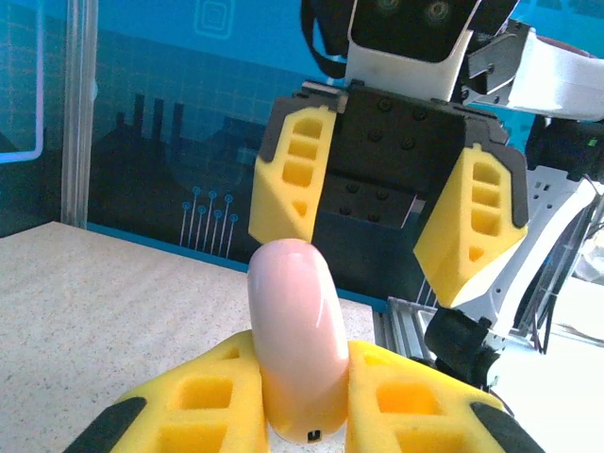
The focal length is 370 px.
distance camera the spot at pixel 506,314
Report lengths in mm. 418
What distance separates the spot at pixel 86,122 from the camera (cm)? 76.7
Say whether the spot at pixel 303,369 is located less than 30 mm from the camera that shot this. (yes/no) No
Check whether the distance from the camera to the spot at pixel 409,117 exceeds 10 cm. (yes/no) Yes
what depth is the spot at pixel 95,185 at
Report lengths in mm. 818
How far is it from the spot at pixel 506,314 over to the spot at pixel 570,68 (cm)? 26.0
